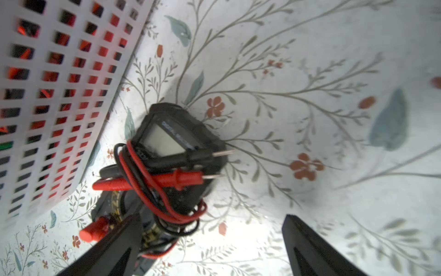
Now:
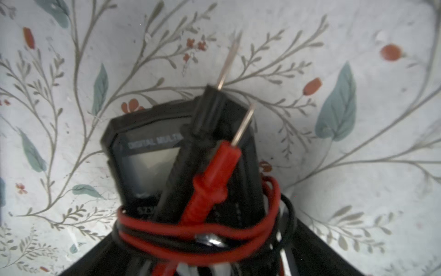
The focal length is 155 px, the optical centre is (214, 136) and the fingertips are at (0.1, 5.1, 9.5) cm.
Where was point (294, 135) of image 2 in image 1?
[348, 141]
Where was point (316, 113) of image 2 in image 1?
[370, 124]
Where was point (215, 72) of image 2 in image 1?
[286, 84]
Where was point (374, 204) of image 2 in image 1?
[432, 222]
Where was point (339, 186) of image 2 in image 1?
[391, 196]
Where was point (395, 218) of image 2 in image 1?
out of view
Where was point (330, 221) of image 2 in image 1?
[381, 233]
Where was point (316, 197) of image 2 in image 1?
[366, 203]
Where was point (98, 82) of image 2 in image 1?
[195, 82]
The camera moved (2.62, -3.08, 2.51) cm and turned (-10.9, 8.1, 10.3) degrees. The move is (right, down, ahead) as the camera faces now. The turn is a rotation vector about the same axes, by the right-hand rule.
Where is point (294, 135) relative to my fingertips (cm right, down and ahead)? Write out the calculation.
Match in image 1: (348, 141)
Lens distortion: small
Without the rotation = (348, 141) rotated by (10.9, -8.1, -10.3) degrees = (313, 92)
Parallax in y = 92 - 135 = -43 px
Pixels from centre = 92 - 136 = -44 px
Depth = (focal length * move down - pixels from centre * move ahead) / parallax = (155 * (-3.08) - (-44) * 2.51) / (-43) = (-477.4 - (-110.44)) / (-43) = -366.96 / (-43) = 8.5 cm
Right of the camera = (x - centre x) * depth / focal length = (294 - 214) * 8.5 / 155 = 4.4 cm
Down from the camera = (y - centre y) * depth / focal length = (135 - 136) * 8.5 / 155 = -0.1 cm
From the fingertips = (right, down, depth) - fingertips = (4.4, -0.1, 8.5) - (0.1, 5.1, 9.5) = (4.3, -5.2, -1.0) cm
Between the fingers? no
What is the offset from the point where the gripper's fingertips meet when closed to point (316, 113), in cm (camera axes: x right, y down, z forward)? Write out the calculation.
Match in image 1: (370, 124)
Lens distortion: small
Without the rotation = (370, 124) rotated by (10.9, -8.1, -10.3) degrees = (330, 73)
Parallax in y = 73 - 113 = -40 px
Pixels from centre = 73 - 136 = -63 px
Depth = (focal length * move down - pixels from centre * move ahead) / parallax = (155 * (-3.08) - (-63) * 2.51) / (-40) = (-477.4 - (-158.13)) / (-40) = -319.27 / (-40) = 8.0 cm
Right of the camera = (x - centre x) * depth / focal length = (316 - 214) * 8.0 / 155 = 5.3 cm
Down from the camera = (y - centre y) * depth / focal length = (113 - 136) * 8.0 / 155 = -1.2 cm
From the fingertips = (right, down, depth) - fingertips = (5.3, -1.2, 8.0) - (0.1, 5.1, 9.5) = (5.2, -6.3, -1.5) cm
Between the fingers? no
